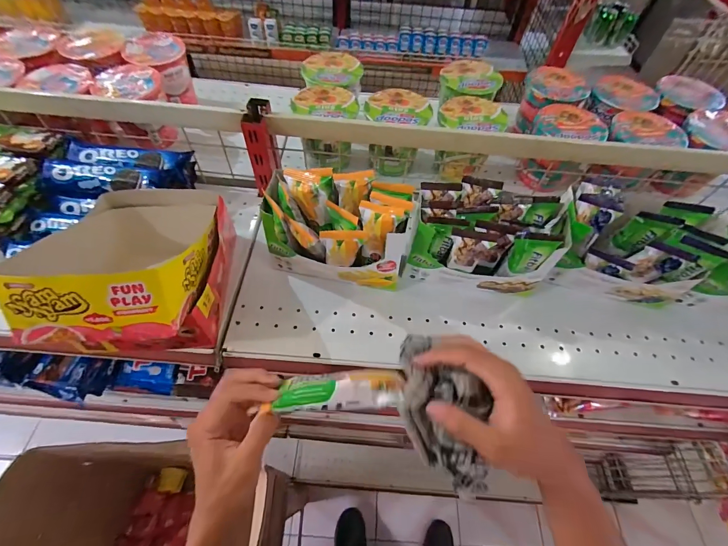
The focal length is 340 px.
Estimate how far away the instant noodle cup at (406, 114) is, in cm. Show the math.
Endpoints: (395, 88), (395, 177)
Actual span ≈ 15.5 cm
Span in pixels = 177 - 88 = 89 px
Depth = focal length × actual span / span in pixels = 340 × 15.5 / 89 = 59.2 cm
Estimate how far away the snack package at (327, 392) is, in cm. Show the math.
Endpoints: (252, 408), (401, 398)
Actual span ≈ 13.8 cm
Span in pixels = √((401 - 252)² + (408 - 398)²) = 149 px
Depth = focal length × actual span / span in pixels = 340 × 13.8 / 149 = 31.5 cm
